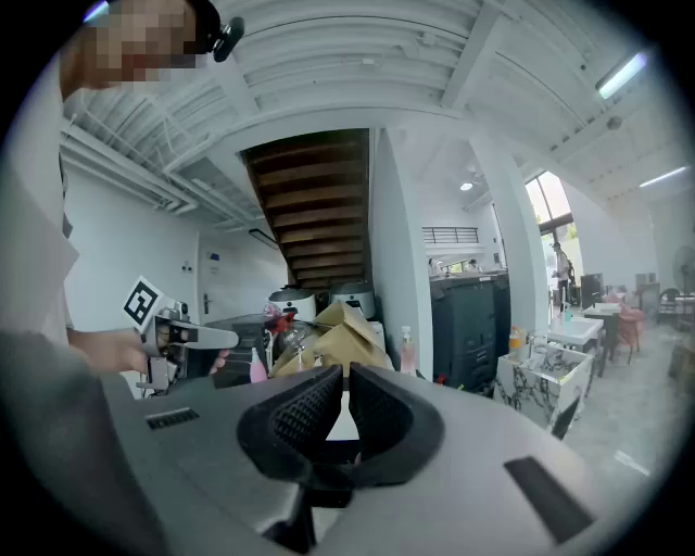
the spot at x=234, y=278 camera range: 2.80 m.
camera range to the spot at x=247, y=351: 0.91 m.
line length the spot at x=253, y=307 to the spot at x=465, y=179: 4.90 m.
